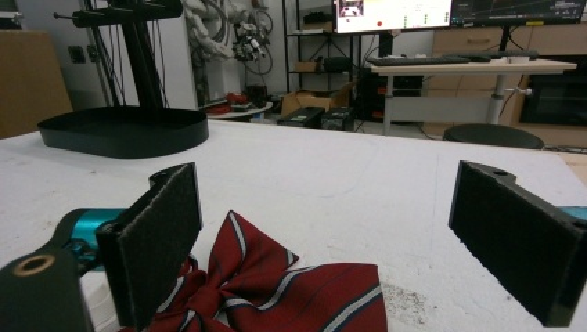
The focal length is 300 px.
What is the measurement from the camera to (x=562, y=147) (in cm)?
174.9

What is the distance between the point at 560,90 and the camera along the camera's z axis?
5.459 ft

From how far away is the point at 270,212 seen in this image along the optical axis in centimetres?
25.4

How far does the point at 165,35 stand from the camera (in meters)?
2.295

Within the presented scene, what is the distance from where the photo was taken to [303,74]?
3390 millimetres

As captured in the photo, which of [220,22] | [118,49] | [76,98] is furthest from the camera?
[220,22]

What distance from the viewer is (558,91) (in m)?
1.667

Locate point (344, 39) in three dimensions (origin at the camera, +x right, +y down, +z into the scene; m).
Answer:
(0.532, -1.324, 3.152)

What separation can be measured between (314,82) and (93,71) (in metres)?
2.127

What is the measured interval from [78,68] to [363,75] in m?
2.298

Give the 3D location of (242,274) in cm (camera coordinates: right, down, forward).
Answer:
(-2.8, 6.1, 16.8)

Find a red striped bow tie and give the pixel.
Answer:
[277,293]

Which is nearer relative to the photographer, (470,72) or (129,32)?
(129,32)

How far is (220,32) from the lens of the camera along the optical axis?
2951 mm

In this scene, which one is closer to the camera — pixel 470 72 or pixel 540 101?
pixel 470 72

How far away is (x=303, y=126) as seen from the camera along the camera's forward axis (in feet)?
5.553

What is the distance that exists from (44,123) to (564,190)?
0.697 meters

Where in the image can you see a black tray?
(126, 134)

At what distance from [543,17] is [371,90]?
155.0cm
